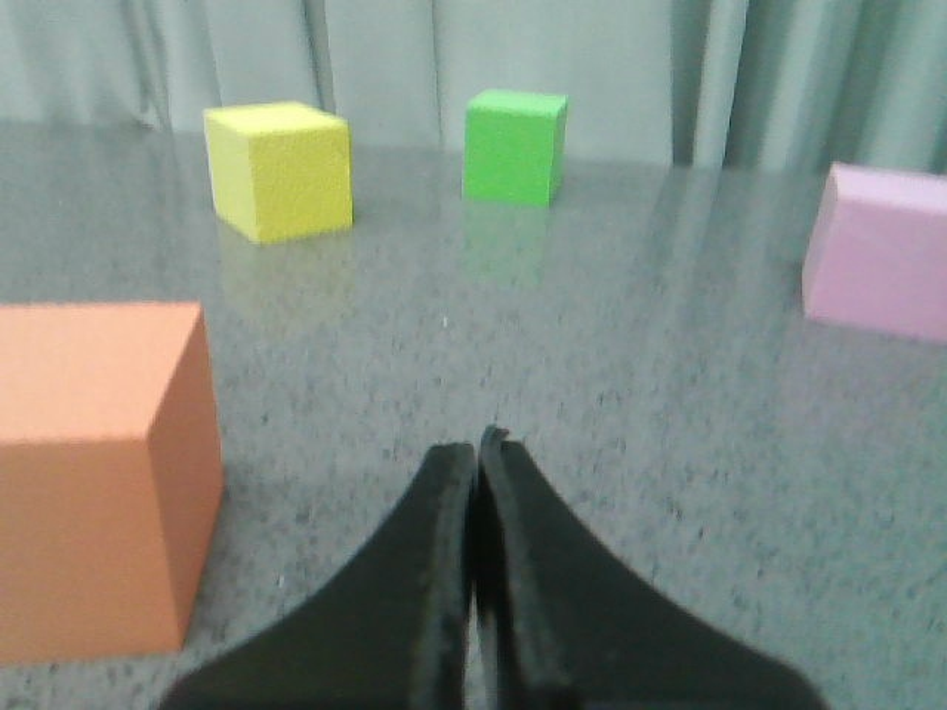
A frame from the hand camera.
How much is the width of the grainy yellow cube at 280,170? Report lengths in millimetres. Tell me briefly.
82 millimetres
Please tell me the depth of the smooth orange cube at 93,474 as seen from the camera. Report lengths in millimetres. Tell me briefly.
It's about 151 millimetres away.
Kindly provide the distance between the smooth orange cube at 93,474 and the pleated grey curtain at 383,61. Report lengths in millimetres. Tell me briefly.
~505 millimetres
Hey, which is nearer the camera, the pale pink cube at 879,250 or the pleated grey curtain at 383,61? Tell me briefly.
It's the pale pink cube.
Estimate the camera's range to the grainy yellow cube at 280,170. Report lengths in millimetres. Tell me briefly.
The grainy yellow cube at 280,170 sits about 398 millimetres away.
